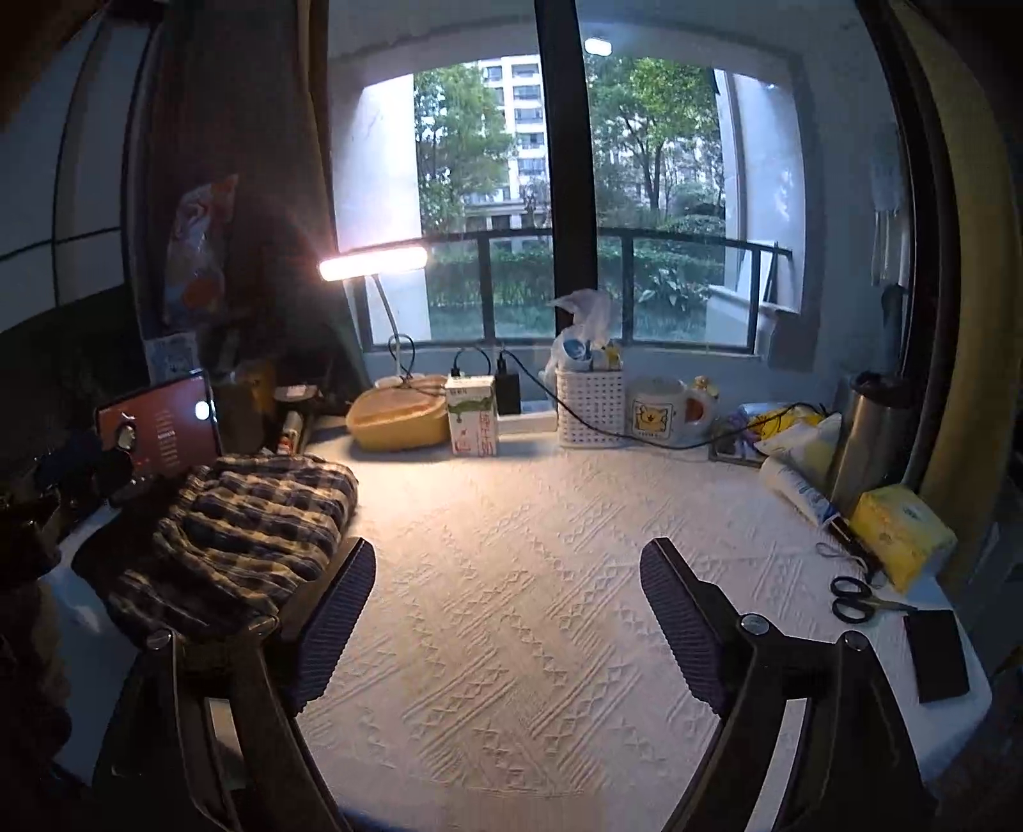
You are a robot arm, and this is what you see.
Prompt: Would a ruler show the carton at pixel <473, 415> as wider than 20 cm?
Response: no

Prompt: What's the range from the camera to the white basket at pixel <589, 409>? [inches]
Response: About 21.4 in from the camera.

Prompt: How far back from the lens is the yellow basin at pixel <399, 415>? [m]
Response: Approximately 0.564 m.

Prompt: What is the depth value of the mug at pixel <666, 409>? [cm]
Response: Roughly 52.6 cm from the viewpoint.

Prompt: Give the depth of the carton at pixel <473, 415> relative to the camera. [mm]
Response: Looks like 548 mm.

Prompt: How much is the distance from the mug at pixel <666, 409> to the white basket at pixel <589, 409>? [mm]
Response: 112 mm or so.

